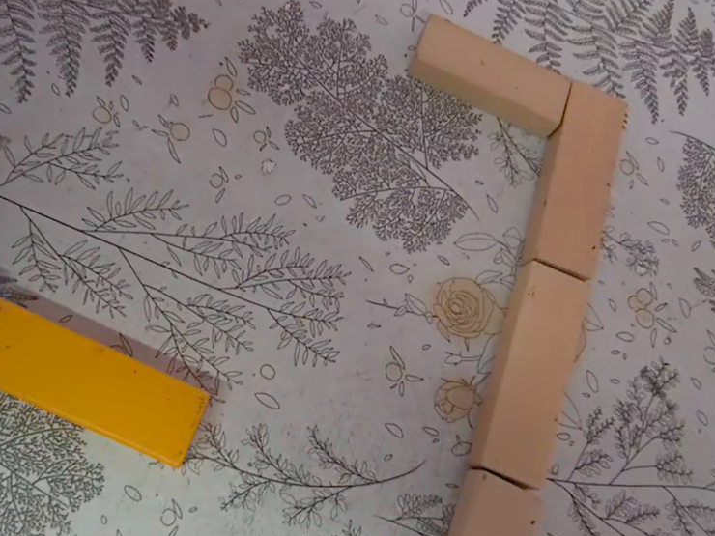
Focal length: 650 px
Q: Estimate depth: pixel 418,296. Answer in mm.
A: 298 millimeters.
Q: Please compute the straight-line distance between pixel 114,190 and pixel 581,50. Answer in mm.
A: 245 millimeters.
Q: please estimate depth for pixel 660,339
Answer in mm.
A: 322 millimeters.
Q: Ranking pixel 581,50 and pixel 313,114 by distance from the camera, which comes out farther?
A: Pixel 581,50.
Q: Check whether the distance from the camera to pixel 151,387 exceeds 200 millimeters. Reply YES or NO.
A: YES.
